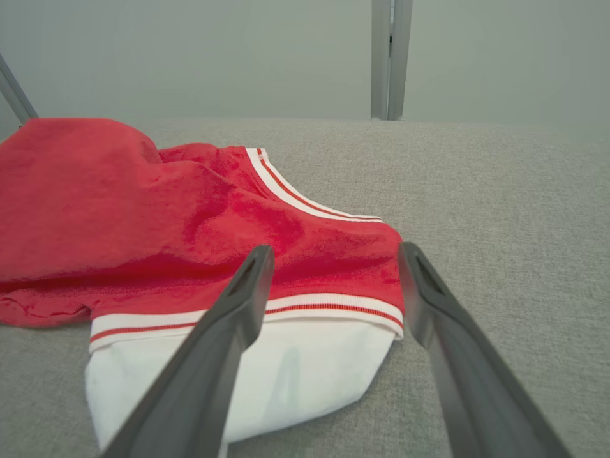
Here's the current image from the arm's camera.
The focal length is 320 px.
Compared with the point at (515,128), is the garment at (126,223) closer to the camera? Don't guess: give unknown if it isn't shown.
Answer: yes
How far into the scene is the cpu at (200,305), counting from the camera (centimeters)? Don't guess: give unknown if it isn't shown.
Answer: unknown
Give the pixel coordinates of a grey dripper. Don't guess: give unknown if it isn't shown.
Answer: unknown
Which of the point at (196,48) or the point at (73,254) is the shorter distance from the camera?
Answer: the point at (73,254)
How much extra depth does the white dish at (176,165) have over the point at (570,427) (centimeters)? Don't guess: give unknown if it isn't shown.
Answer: unknown
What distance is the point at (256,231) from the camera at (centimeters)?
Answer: 18.7 cm
